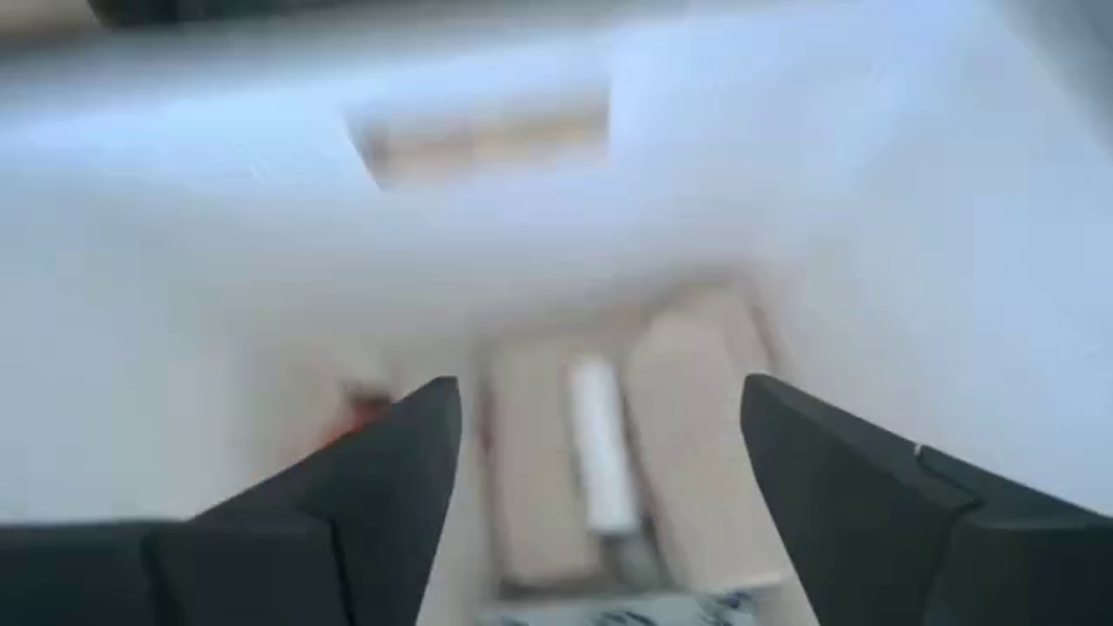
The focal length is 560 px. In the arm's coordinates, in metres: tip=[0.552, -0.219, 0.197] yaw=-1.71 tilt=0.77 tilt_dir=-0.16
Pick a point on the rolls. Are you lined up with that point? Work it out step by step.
Rolls: at (600, 444)
Going straight down, the gripper lands at: (570, 492)
Gap right in the image ≈ 0.013 m
Gap up in the image ≈ 0.021 m
Image right, in the arm's axes = (cos(yaw), sin(yaw)) = (cos(-1.71), sin(-1.71)) = (-0.139, -0.990)
Image up, in the arm's axes = (-sin(yaw), cos(yaw)) = (0.990, -0.139)
Move = gap right · image right + gap up · image up = 0.013 · (-0.139, -0.990) + 0.021 · (0.990, -0.139) = (0.019, -0.016) m
New position = tip + move = (0.552, -0.219) + (0.019, -0.016) = (0.571, -0.235) m
Distance to move = √(0.019² + (-0.016)²) = 0.025 m
Lined up (within 0.02 m)? 0.025 ≥ 0.02, so no
